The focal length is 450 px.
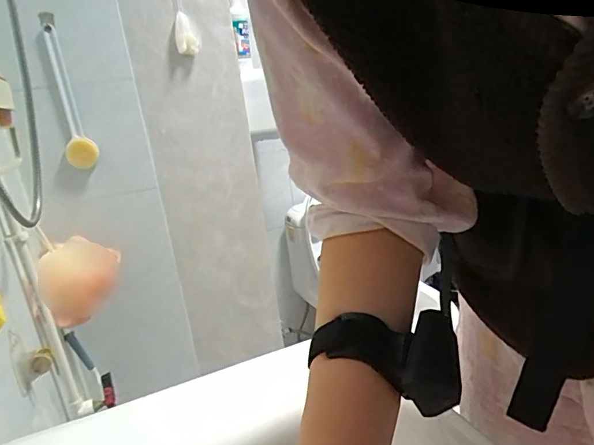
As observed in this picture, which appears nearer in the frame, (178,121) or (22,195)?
(22,195)

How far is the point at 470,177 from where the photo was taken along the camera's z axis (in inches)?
12.04

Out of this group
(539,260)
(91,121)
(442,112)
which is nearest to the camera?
(442,112)

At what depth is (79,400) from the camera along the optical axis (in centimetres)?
101.5

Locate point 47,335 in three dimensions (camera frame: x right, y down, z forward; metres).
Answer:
(-0.528, 0.239, 0.940)

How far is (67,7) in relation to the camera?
1.094m

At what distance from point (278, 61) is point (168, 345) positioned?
48.66 inches

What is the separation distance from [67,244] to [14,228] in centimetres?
15.6

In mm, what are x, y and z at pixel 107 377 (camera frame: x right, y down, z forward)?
(-544, 447, 1280)

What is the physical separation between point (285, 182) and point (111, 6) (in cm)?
84.4

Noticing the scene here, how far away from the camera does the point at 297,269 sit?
171.7 centimetres

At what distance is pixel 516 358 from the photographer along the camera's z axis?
0.471 metres

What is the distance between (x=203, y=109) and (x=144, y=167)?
23.5cm

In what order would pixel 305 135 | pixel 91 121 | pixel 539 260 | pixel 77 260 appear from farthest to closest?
pixel 91 121
pixel 77 260
pixel 539 260
pixel 305 135

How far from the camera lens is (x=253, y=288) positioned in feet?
4.727

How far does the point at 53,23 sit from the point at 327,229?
105.1 centimetres

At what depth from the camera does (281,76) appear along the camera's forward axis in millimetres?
318

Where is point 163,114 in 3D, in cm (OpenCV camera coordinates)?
(-37.1, -30.0, 123.9)

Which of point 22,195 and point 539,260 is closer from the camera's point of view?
point 539,260

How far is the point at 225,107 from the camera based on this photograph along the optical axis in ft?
4.237

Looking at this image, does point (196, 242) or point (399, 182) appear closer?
point (399, 182)

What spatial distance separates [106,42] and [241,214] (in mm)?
598

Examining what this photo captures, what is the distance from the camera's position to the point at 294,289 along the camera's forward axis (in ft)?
5.899
